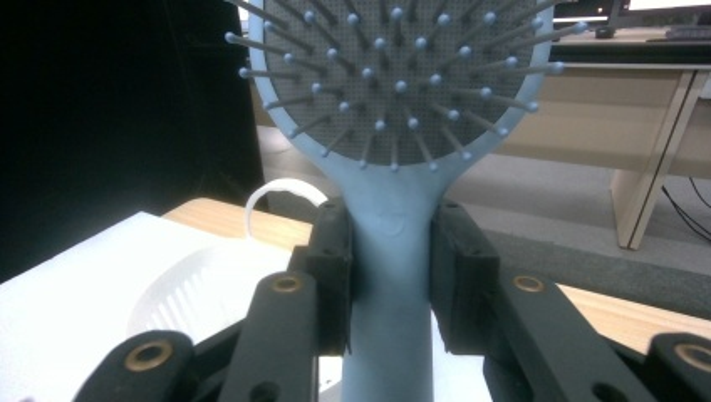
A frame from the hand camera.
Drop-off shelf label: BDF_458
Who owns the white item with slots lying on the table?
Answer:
The photo doesn't show who owns it, so I can't tell.
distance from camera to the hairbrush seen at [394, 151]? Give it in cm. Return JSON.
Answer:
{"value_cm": 8.0}
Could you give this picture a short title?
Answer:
Robot gripper at work
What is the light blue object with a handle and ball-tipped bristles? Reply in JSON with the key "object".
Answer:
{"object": "hairbrush"}
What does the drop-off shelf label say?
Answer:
BDF_458
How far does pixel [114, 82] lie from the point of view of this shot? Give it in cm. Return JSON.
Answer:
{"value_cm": 111.2}
